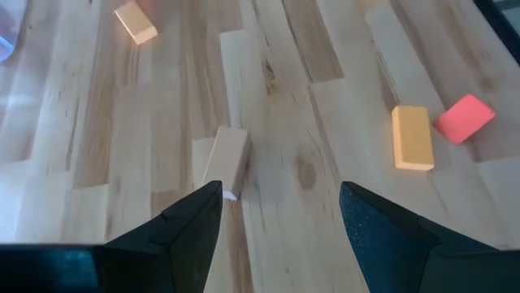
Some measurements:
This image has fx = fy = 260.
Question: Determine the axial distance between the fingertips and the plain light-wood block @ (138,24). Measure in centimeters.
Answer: 27.3

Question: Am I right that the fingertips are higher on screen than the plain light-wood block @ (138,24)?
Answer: no

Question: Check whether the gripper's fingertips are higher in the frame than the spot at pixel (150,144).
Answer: no

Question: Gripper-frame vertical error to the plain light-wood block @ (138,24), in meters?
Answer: 0.091 up

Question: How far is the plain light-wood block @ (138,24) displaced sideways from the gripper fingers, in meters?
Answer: 0.170 left

